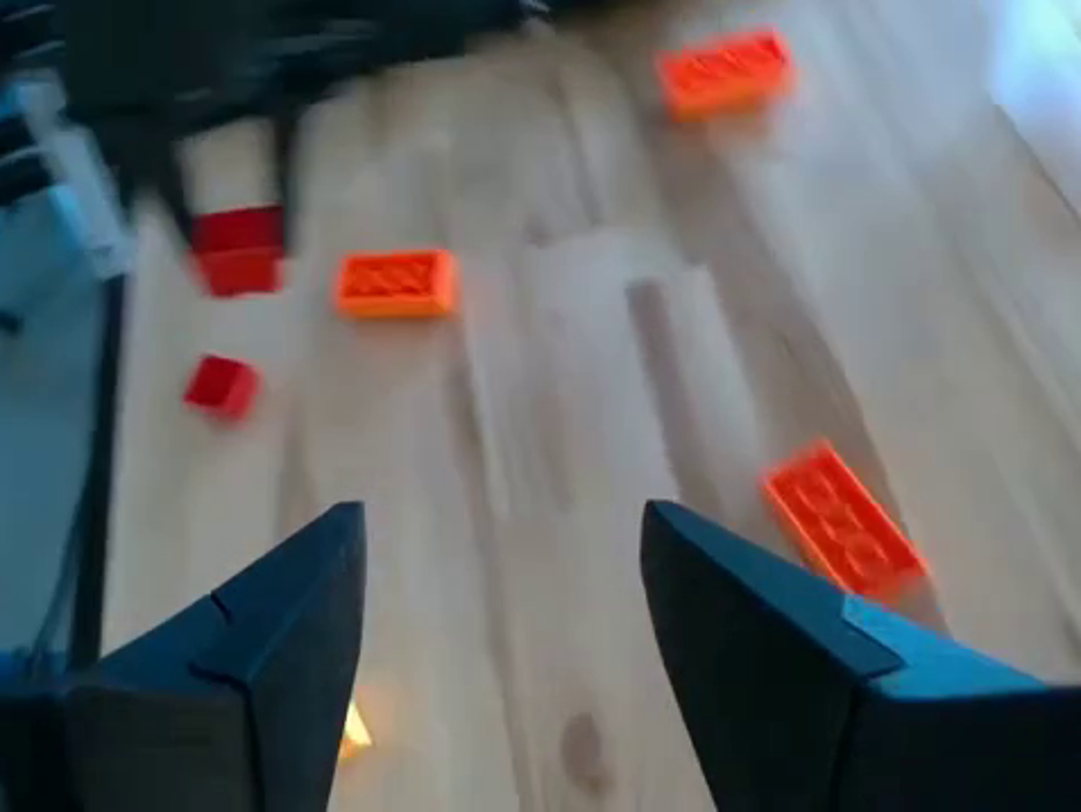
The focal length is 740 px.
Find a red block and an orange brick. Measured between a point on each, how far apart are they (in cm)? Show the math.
Red block: at (225, 384), depth: about 42.0 cm
Orange brick: at (860, 552), depth: about 29.6 cm
Gap in the image plane: about 30.2 cm
Depth gap = 42.0 - 29.6 = 12.4 cm
Distance = sqrt(gap in the image plane^2 + depth gap^2) = sqrt(30.2^2 + 12.4^2) = 32.6 cm
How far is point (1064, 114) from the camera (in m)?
0.324
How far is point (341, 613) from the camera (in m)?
0.086
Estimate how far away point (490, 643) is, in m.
0.343
